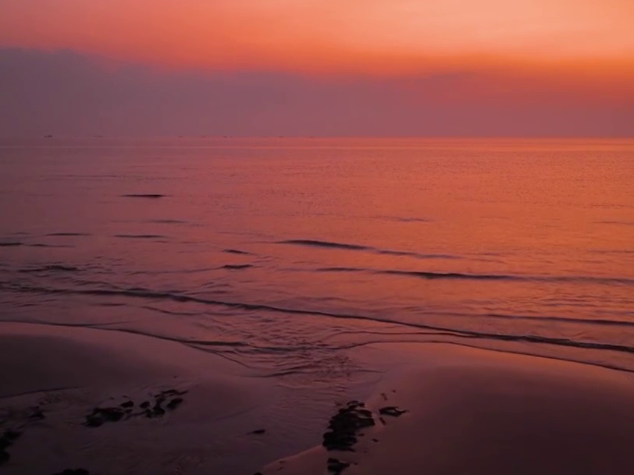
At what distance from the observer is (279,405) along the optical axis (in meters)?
8.35

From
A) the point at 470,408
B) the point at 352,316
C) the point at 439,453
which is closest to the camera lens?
the point at 439,453

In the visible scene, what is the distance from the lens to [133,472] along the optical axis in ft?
20.9

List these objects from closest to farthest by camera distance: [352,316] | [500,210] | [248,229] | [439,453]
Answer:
[439,453] → [352,316] → [248,229] → [500,210]

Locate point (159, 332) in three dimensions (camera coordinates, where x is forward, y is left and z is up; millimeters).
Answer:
(12101, 3203, -1953)

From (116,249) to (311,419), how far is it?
15.1 m

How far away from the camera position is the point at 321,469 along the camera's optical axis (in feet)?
21.0

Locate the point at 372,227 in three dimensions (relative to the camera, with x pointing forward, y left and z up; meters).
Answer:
(26.70, -2.54, 0.46)

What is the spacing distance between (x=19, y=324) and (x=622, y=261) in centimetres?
1726

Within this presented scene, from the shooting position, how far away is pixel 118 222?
27833 millimetres

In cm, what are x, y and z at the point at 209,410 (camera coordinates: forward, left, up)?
(815, 148, -241)

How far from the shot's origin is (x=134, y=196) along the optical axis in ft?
130

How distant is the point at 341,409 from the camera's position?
8153 millimetres

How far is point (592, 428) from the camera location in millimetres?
7388

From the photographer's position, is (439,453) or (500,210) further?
(500,210)

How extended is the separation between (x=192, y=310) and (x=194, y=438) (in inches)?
264

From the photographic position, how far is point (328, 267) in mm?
18567

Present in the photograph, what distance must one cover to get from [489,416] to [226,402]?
3.70 m

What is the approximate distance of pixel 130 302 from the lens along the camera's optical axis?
1446 centimetres

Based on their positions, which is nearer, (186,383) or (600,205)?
(186,383)

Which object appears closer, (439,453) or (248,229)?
(439,453)

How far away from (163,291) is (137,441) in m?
8.62

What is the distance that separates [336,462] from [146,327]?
710 cm
